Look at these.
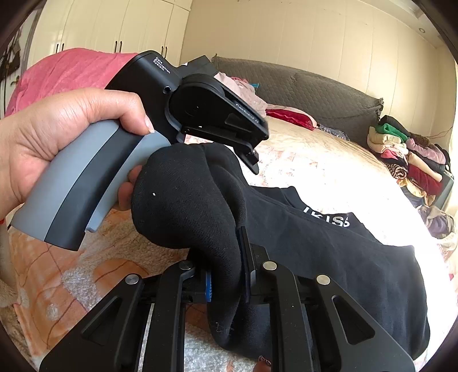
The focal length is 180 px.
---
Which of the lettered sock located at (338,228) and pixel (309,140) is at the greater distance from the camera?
Of the lettered sock located at (338,228) and pixel (309,140), the more distant from the viewpoint is pixel (309,140).
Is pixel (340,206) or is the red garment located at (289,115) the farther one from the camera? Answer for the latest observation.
Checking pixel (340,206) against the red garment located at (289,115), the farther from the camera turns out to be the red garment located at (289,115).
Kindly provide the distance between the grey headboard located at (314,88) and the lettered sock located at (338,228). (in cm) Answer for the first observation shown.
The distance of the grey headboard located at (314,88) from the lettered sock located at (338,228) is about 189.1 cm.
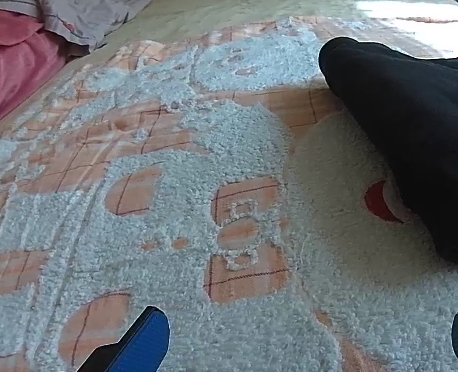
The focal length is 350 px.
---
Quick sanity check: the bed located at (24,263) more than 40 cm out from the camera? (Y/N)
N
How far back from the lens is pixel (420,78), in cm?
Looking through the camera, pixel (420,78) is about 21.6 cm away.
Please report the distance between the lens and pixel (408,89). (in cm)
Seen from the camera, pixel (408,89) lies at a depth of 20.4 cm.
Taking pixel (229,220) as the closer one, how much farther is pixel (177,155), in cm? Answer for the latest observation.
Pixel (177,155) is farther from the camera than pixel (229,220) by 7.1 cm.
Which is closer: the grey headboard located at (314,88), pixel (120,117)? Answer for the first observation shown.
In the comparison between the grey headboard located at (314,88) and pixel (120,117), the closer to the camera is pixel (120,117).
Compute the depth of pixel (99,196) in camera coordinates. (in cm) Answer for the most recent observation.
The distance between the lens and pixel (99,196) is 27.5 cm.
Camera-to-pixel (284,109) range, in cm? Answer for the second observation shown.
Pixel (284,109) appears at a camera distance of 32.5 cm.
